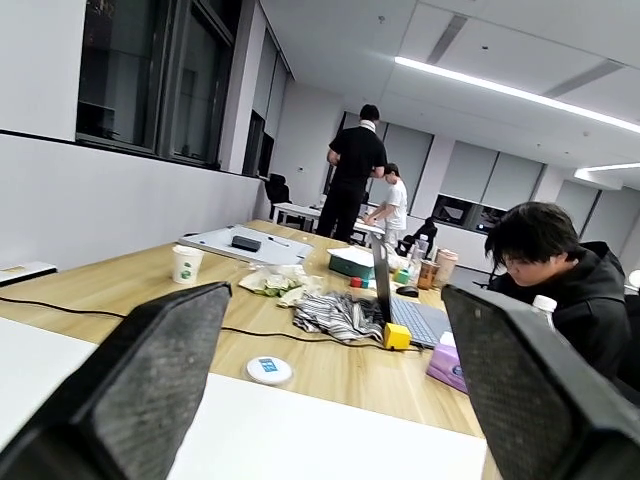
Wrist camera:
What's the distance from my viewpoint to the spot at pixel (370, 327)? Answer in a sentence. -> The camera is 72.5cm from the spot at pixel (370, 327).
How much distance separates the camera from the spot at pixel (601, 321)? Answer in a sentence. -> Its depth is about 74.0cm.
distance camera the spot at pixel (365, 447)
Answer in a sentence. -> The spot at pixel (365, 447) sits about 38.8cm away.
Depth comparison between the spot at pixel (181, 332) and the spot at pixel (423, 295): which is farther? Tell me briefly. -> Farther: the spot at pixel (423, 295)
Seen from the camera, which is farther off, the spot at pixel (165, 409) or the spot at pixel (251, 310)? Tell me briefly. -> the spot at pixel (251, 310)
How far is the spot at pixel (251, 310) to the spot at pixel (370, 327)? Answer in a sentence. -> I get 28.3cm.
